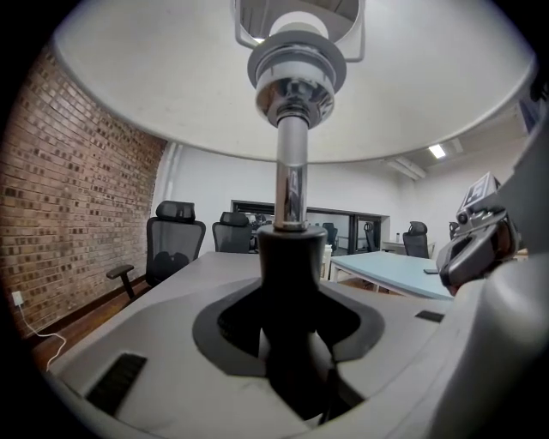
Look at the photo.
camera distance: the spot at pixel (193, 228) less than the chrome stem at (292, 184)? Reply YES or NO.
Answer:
NO.
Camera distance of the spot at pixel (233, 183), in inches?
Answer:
About 72.5in.
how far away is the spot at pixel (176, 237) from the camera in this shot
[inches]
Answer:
About 33.1in.
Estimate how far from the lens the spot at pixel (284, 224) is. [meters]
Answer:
About 0.064m.
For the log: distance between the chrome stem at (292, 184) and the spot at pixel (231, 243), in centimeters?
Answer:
About 167.2cm.
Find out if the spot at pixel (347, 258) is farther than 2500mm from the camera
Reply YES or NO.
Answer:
NO.
